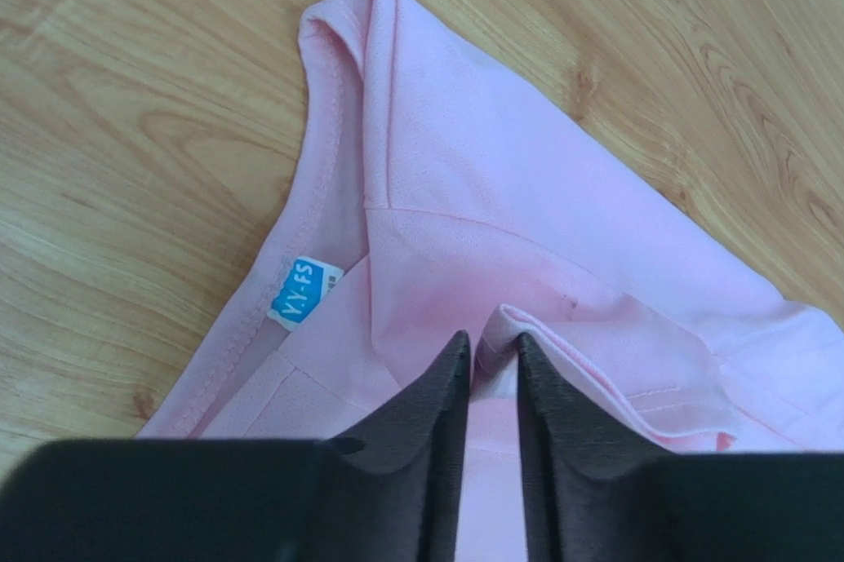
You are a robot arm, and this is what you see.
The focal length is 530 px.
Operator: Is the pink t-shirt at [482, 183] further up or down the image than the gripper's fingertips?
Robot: up
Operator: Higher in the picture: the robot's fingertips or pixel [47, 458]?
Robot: the robot's fingertips
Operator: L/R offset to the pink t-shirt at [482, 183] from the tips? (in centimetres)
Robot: 0.5cm left
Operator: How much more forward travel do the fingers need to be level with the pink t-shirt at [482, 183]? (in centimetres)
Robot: 8.1cm
